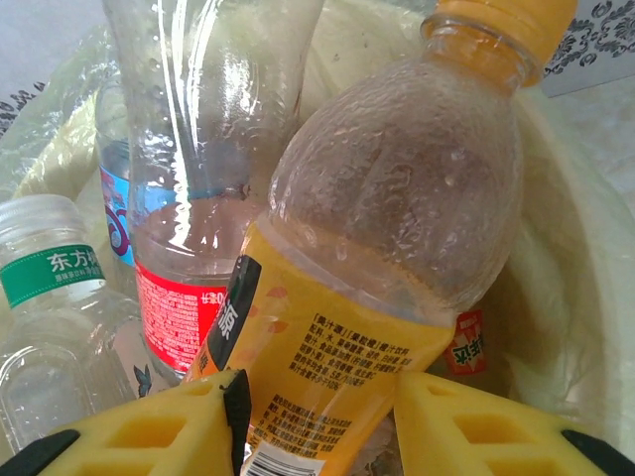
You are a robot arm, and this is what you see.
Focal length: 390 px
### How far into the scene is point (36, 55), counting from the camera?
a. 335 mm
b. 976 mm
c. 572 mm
a. 335 mm

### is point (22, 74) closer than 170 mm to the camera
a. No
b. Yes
a. No

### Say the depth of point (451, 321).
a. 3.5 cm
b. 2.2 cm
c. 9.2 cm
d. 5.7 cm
c. 9.2 cm

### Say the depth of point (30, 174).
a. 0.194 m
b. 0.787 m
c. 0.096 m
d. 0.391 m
a. 0.194 m

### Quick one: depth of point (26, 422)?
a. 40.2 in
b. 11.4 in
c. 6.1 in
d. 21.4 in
c. 6.1 in

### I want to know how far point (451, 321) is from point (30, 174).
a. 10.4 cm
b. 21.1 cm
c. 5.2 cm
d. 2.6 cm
b. 21.1 cm

